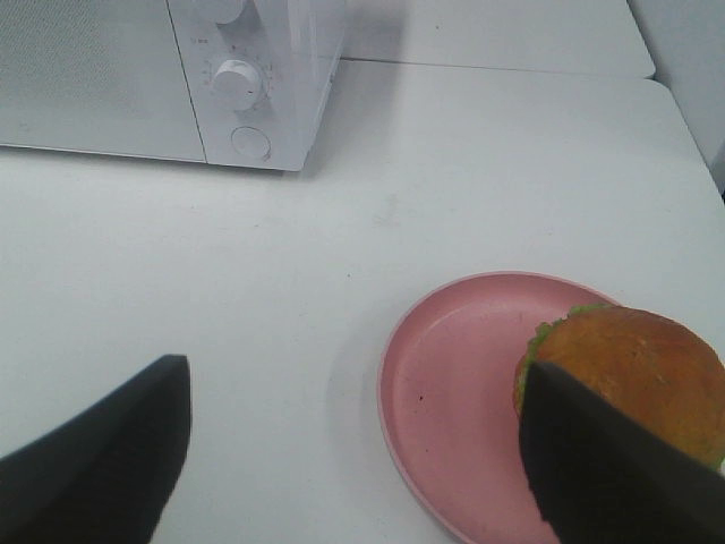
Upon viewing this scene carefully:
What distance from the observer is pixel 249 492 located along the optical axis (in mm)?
349

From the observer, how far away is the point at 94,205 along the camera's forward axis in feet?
1.72

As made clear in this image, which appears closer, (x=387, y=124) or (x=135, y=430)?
(x=135, y=430)

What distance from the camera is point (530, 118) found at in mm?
613

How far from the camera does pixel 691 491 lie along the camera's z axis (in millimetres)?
75

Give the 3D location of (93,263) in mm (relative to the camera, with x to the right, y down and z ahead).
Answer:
(-225, 11, 477)

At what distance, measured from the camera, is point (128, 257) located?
480 millimetres

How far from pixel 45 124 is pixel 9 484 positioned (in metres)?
0.55

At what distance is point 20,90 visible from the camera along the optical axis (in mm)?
505

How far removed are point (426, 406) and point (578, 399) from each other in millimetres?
287

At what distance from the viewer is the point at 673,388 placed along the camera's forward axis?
0.29m

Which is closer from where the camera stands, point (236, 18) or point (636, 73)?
point (236, 18)

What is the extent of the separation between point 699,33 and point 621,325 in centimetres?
44.8

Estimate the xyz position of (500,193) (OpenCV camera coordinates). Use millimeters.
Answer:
(129, -54, 532)

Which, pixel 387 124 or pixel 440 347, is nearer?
pixel 440 347

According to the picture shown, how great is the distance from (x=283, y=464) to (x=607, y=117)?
19.34 inches

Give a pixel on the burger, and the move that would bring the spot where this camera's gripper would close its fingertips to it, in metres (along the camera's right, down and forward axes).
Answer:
[646, 363], offset (0.146, 0.027, 0.173)

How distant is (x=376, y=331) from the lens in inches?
16.81
